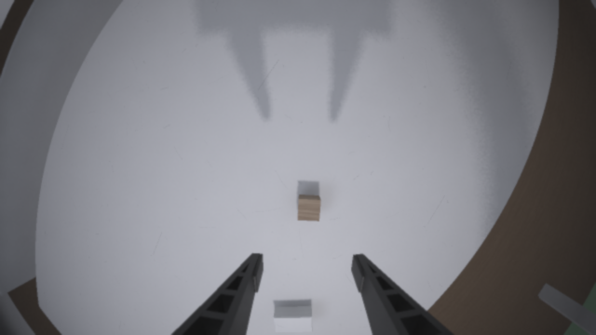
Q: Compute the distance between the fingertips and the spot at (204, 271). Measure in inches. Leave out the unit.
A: 7.7
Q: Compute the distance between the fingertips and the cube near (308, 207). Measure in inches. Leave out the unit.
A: 4.0
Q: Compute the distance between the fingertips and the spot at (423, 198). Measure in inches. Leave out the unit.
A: 7.3
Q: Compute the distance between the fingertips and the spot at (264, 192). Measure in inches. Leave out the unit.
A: 5.2
